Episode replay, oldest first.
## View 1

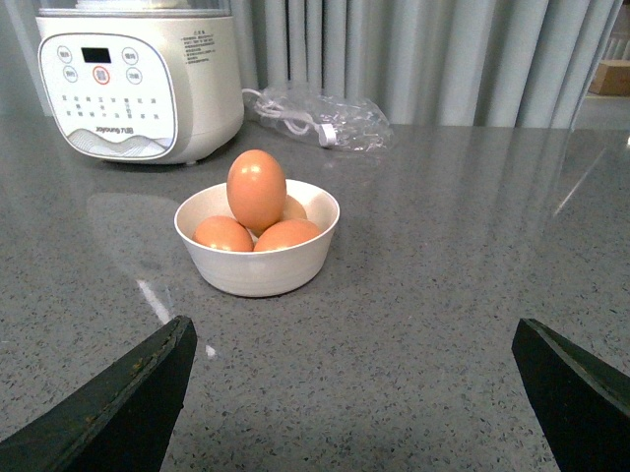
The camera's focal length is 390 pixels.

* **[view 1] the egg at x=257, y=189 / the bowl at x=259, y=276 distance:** 6 centimetres.
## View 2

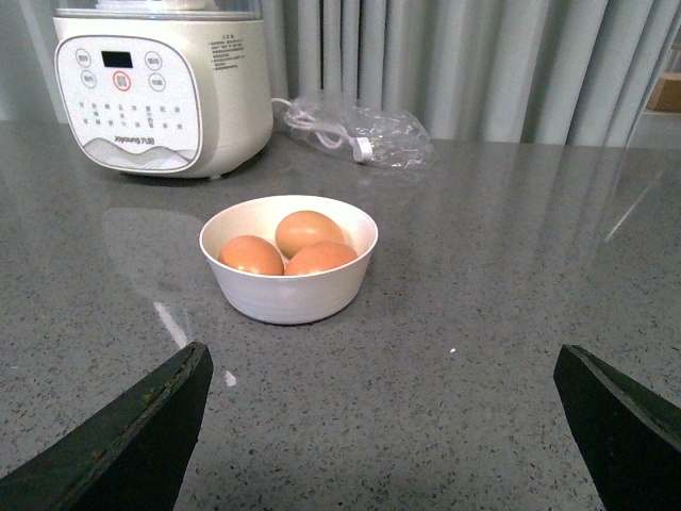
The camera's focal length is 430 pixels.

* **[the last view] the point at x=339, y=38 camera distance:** 62 centimetres.
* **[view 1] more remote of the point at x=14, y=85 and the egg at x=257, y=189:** The point at x=14, y=85.
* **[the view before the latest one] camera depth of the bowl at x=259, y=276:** 25 centimetres.
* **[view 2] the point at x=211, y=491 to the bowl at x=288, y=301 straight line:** 11 centimetres.
